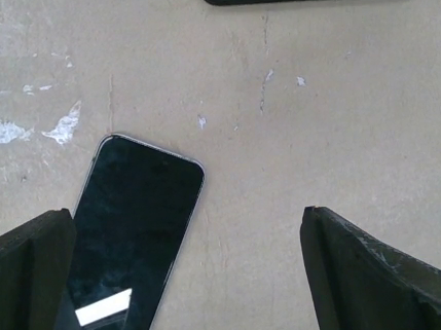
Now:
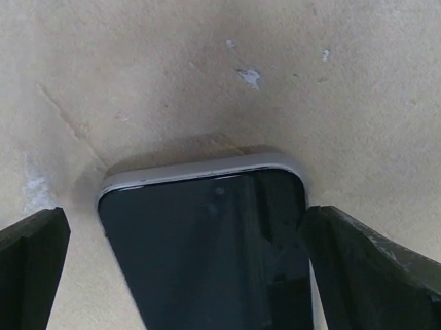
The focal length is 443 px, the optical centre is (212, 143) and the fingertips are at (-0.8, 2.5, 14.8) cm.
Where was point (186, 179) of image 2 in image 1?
[153, 148]
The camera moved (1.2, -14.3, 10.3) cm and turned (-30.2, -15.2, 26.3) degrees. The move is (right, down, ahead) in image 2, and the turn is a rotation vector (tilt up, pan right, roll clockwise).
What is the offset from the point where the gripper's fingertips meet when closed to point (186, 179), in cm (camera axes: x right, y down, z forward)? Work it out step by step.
In image 1: (153, 148)
Lens distortion: small
Without the rotation = (153, 148) rotated by (30.2, 15.2, -26.3) degrees = (220, -98)
Shift in y = -98 − 179 = -277 px
Pixels from centre = -98 − 143 = -241 px
Depth = (focal length × move down − pixels from centre × move ahead) / shift = (443 × (-14.3) − (-241) × 10.3) / (-277) = (-6334.9 − (-2482.3)) / (-277) = -3852.6 / (-277) = 13.9 cm
Right of the camera = (x − centre x) × depth / focal length = (186 − 212) × 13.9 / 443 = -0.8 cm
Down from the camera = (y − centre y) × depth / focal length = (179 − 143) × 13.9 / 443 = 1.1 cm
Offset = (right, down, depth) − fingertips = (-0.8, 1.1, 13.9) − (-0.8, 2.5, 14.8) = (0.0, -1.4, -0.9) cm
Would closing now pinch that exact spot? maybe
